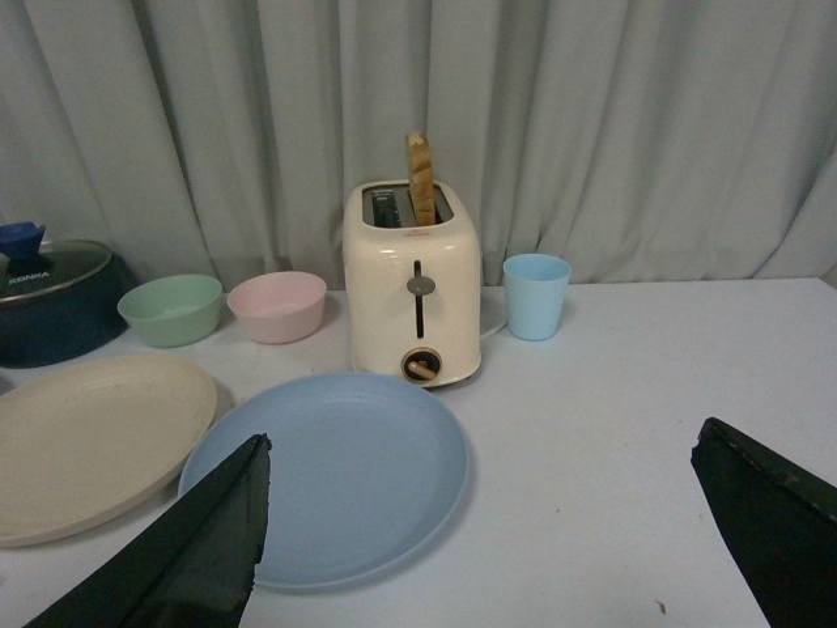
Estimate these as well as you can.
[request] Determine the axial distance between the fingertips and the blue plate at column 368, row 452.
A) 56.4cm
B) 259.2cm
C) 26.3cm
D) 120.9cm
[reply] C
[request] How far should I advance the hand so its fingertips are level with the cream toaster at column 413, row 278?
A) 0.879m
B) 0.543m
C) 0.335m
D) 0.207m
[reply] C
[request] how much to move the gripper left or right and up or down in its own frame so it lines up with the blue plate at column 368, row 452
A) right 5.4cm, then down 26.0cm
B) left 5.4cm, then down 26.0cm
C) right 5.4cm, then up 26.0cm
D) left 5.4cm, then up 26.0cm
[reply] B
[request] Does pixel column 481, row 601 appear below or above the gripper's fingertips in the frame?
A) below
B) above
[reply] A
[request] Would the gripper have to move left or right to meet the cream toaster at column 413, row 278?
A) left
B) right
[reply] A
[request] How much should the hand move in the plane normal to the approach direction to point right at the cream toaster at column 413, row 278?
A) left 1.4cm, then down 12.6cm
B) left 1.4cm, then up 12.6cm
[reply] A
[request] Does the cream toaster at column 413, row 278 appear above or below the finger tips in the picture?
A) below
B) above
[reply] B
